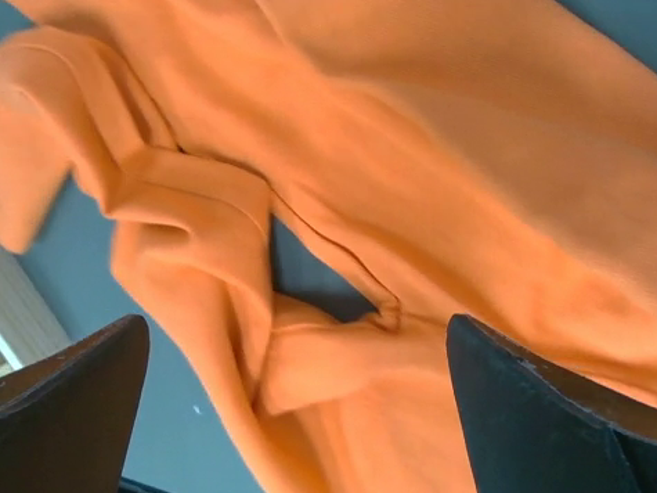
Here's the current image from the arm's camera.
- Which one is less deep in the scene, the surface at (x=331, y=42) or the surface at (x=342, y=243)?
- the surface at (x=331, y=42)
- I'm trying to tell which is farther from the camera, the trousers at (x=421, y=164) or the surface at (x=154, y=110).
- the surface at (x=154, y=110)
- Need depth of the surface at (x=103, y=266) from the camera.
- 43.0 cm
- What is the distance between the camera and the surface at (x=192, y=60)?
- 31.3 cm
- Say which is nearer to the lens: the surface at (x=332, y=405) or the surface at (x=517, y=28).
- the surface at (x=517, y=28)
